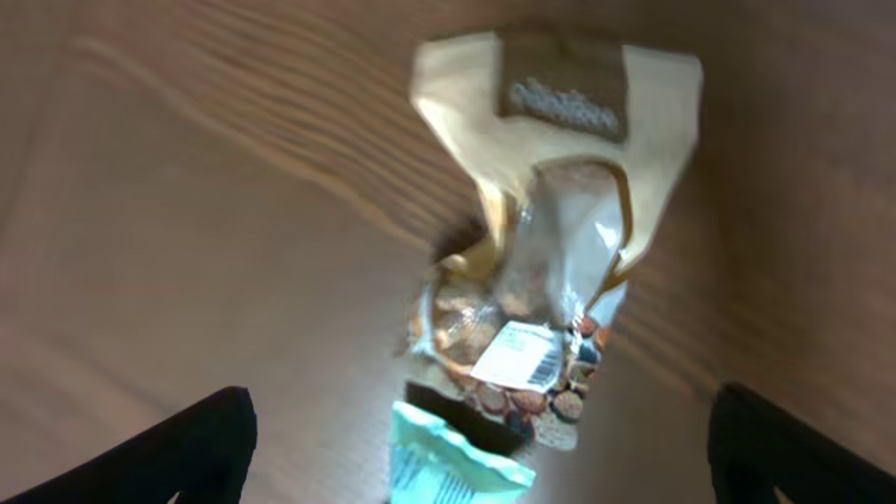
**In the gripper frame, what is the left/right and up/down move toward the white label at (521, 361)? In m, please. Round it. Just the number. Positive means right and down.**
+0.04, +0.09

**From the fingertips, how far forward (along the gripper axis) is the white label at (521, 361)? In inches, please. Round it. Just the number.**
5

